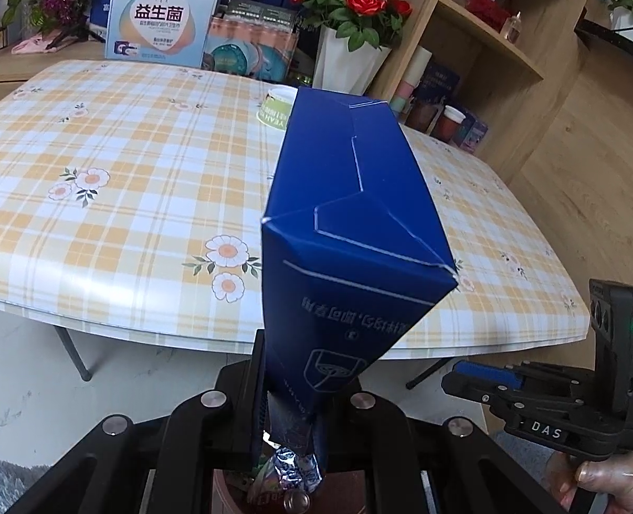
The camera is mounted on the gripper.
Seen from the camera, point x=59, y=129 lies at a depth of 304 millimeters.
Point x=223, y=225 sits 301 millimeters from the camera.
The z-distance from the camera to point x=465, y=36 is 854 millimeters.
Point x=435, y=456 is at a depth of 64 millimeters.
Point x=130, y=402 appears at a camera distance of 550 millimeters.
